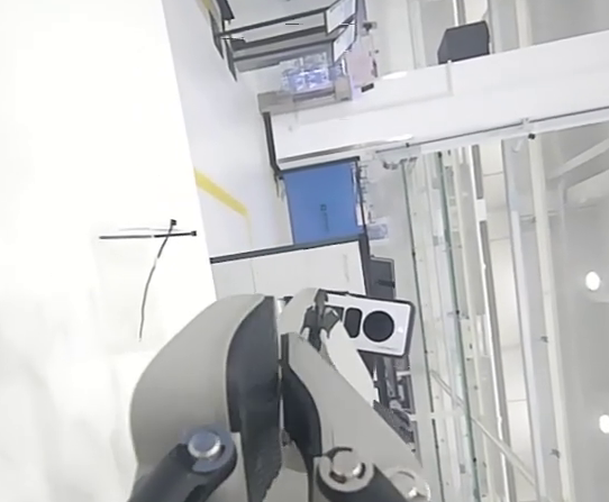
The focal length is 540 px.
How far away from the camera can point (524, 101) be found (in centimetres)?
286.2

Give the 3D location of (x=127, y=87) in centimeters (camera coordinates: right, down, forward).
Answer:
(-17.0, -15.5, 51.4)

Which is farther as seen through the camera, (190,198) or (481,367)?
(481,367)

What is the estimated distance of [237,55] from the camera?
3.819m

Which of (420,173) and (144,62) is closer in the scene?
(144,62)

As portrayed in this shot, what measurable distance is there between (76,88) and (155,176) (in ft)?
0.497

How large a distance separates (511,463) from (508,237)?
1.993 m

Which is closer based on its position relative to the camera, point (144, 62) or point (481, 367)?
point (144, 62)

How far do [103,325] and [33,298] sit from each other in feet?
0.276

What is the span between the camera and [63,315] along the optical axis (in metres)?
0.323

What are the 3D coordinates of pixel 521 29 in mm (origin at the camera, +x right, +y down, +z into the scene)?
(1549, -1566, 4101)

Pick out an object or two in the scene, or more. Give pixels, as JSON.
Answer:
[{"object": "thin black plastic zip tie", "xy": [155, 262]}]

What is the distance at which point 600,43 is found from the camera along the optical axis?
2.709 meters

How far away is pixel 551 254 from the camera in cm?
443.7

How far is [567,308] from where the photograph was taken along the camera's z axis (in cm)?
421.3

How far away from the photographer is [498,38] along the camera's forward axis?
4.241 meters

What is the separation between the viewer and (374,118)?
3156mm

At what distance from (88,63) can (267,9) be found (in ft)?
12.459
